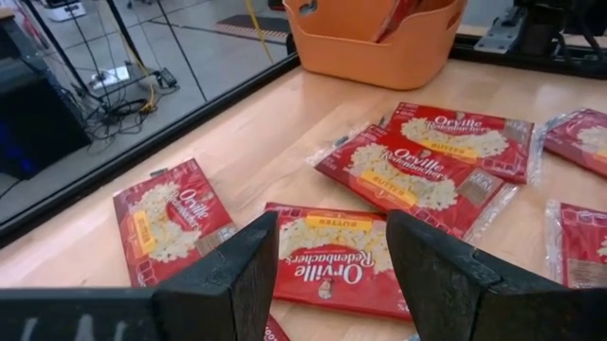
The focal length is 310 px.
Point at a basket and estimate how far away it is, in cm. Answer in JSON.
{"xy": [396, 64], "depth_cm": 44.7}
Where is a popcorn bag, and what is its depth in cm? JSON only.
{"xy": [576, 136], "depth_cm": 33.5}
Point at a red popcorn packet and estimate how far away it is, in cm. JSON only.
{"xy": [336, 270], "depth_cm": 24.8}
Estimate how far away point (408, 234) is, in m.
0.09
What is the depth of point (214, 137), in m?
0.45
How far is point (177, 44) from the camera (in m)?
3.62
